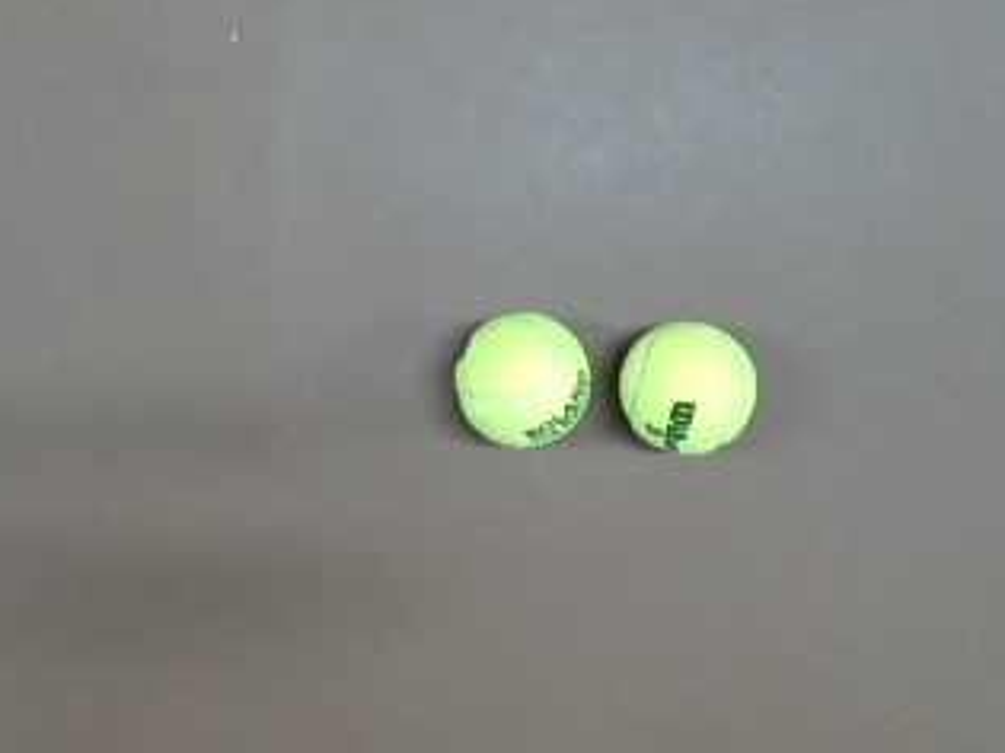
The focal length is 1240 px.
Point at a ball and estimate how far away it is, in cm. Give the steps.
Pixel: (521, 378)
Edges: (457, 379), (591, 379)
Apparent size = 591 - 457 = 134 px
Actual size ≈ 6.5 cm
Depth = focal length * actual size / apparent size = 1240 * 6.5 / 134 = 60.1 cm
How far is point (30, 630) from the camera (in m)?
0.67
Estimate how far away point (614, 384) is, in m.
0.65
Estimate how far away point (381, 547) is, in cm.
66.3
